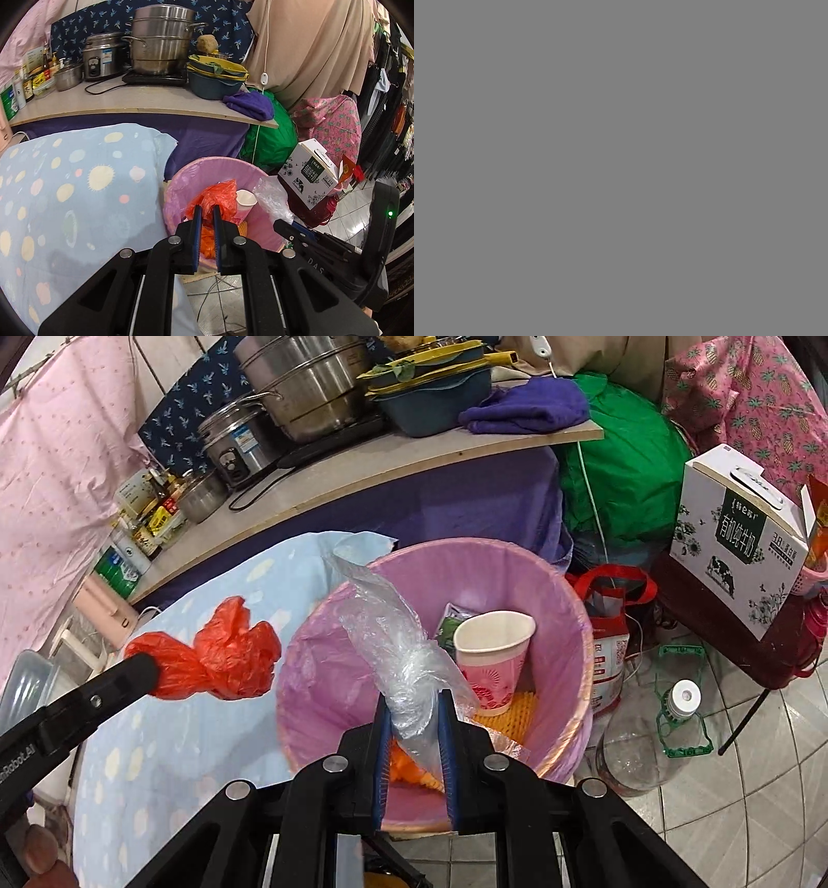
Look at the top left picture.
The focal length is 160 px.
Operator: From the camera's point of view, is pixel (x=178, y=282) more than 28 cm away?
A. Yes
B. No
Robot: B.
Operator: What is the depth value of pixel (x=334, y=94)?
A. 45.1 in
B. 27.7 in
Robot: B.
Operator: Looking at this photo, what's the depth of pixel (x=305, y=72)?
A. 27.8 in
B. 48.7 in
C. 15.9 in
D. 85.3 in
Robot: A.
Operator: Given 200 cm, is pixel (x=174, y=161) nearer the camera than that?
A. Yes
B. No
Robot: A.
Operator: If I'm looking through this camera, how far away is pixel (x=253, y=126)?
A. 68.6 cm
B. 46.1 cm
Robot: A.
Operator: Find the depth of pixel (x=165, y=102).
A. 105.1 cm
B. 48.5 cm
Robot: B.
